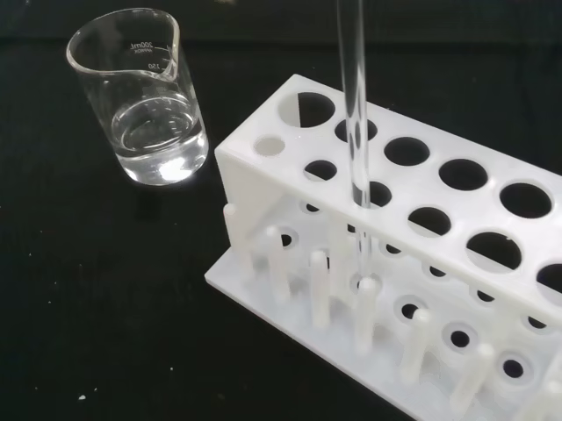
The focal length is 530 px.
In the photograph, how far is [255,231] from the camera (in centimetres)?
32.9

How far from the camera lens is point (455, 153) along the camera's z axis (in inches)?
10.03

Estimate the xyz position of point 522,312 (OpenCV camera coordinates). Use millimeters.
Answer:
(92, 39, 209)

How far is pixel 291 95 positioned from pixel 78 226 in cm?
17.3

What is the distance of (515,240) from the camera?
222 millimetres

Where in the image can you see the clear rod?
(354, 123)

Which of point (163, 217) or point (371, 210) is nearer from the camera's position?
point (371, 210)

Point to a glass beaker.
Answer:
(142,107)

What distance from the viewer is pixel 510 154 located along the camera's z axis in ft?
1.209

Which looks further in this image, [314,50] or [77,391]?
[314,50]

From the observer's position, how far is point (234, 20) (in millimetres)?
499

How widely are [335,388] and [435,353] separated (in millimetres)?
55

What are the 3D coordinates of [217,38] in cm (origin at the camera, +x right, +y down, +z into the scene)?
(-5.9, -15.6, 48.3)

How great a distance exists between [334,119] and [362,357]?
125mm

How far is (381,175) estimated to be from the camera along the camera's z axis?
25.0 cm

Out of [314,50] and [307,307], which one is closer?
[307,307]

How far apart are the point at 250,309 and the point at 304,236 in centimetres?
5.8

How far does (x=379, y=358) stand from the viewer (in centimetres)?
28.0

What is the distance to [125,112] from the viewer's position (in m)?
0.333
